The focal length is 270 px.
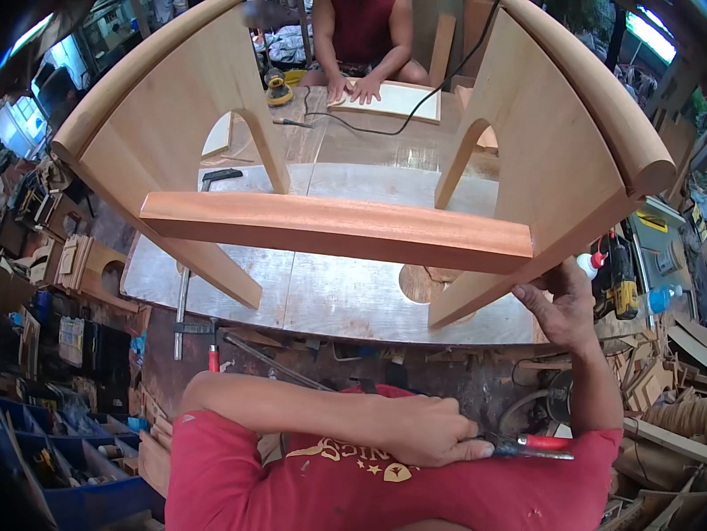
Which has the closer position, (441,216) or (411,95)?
(441,216)

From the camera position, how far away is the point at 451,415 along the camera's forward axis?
23.4 cm

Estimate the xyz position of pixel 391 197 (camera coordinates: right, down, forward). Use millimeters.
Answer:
(103, -183, 716)

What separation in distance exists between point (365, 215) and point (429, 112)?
2.743 ft

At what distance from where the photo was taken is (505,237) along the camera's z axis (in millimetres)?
208

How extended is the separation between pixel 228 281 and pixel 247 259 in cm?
22.0

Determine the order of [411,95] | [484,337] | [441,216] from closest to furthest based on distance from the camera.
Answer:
[441,216], [484,337], [411,95]

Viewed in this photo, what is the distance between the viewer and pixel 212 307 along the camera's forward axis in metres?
0.630

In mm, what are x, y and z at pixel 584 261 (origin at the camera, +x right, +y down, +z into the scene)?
(542, -8, 471)

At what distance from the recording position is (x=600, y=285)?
55.9 cm

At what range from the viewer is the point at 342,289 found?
2.066ft

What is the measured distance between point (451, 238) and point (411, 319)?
0.417m

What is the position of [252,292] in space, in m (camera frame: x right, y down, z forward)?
(-0.221, 0.058, 0.564)

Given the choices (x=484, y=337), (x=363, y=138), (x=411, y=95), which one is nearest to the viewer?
(x=484, y=337)

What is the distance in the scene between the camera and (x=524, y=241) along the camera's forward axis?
20.7 centimetres

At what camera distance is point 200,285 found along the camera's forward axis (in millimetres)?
649

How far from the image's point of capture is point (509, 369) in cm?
126.0

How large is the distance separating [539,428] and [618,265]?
1366 millimetres

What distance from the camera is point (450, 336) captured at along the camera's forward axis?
22.83 inches

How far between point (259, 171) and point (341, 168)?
259 mm

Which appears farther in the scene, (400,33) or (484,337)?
(400,33)

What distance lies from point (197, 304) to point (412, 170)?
710 millimetres

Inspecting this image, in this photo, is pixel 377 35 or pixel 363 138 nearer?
pixel 363 138
